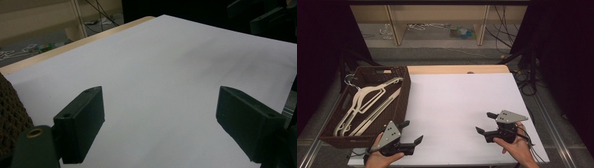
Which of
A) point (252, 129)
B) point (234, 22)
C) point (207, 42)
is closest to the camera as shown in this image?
point (252, 129)

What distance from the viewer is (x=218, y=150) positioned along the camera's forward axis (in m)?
0.213

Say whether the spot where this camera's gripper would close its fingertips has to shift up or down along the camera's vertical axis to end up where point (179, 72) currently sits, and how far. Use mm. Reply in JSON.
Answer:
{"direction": "up", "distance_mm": 34}

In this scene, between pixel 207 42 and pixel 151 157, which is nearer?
pixel 151 157

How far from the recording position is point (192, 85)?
317 mm

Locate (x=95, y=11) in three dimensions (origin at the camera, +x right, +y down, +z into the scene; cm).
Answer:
(-60.1, -82.4, 171.4)

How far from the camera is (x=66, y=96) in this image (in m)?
0.301

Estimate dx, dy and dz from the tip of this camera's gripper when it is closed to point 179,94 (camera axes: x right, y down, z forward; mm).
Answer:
(51, 14, 184)

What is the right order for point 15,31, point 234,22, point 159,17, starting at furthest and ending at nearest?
point 15,31 > point 234,22 > point 159,17

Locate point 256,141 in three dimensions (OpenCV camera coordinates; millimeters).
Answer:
(50, 27, 70)

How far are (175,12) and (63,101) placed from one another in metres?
1.177

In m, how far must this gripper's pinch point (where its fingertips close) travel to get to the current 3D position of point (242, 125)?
0.054

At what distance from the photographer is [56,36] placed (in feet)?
7.063

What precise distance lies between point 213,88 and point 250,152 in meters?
0.252

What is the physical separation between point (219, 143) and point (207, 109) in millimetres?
65

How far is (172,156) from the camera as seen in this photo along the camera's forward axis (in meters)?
0.208

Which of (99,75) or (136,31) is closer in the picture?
(99,75)

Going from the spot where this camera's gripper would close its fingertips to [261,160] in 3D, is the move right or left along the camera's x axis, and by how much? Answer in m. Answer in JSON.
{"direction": "right", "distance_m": 0.043}

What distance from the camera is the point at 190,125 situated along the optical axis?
0.803 feet

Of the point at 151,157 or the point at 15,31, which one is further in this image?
the point at 15,31

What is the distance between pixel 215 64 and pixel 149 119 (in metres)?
0.228

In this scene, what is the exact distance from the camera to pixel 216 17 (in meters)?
0.999

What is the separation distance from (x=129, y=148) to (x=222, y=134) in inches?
5.57

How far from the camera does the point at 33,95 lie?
30.4cm

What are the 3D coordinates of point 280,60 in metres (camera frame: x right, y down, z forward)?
(0.334, -0.060, 0.381)

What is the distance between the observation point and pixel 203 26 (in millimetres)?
568

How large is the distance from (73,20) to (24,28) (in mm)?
447
